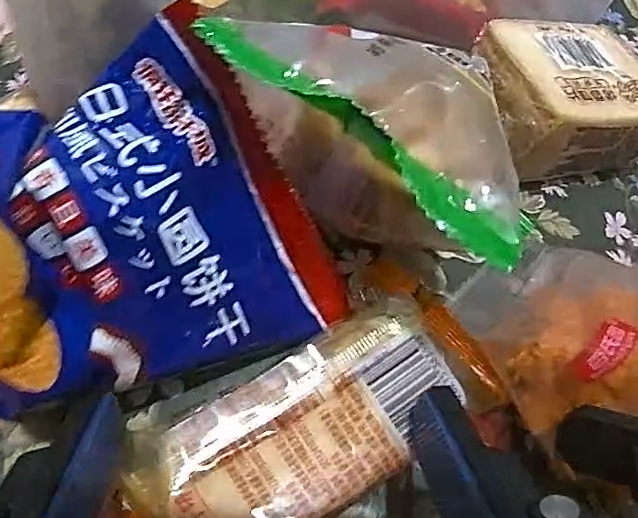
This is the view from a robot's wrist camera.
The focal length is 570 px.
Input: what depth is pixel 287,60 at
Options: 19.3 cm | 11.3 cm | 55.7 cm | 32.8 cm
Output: 11.3 cm
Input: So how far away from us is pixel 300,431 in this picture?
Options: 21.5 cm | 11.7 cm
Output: 11.7 cm
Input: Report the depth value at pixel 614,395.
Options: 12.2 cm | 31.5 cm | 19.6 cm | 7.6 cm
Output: 12.2 cm
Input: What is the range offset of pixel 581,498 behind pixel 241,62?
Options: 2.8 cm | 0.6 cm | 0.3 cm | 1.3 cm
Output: 2.8 cm
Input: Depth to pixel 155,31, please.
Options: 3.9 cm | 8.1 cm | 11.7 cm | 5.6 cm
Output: 11.7 cm
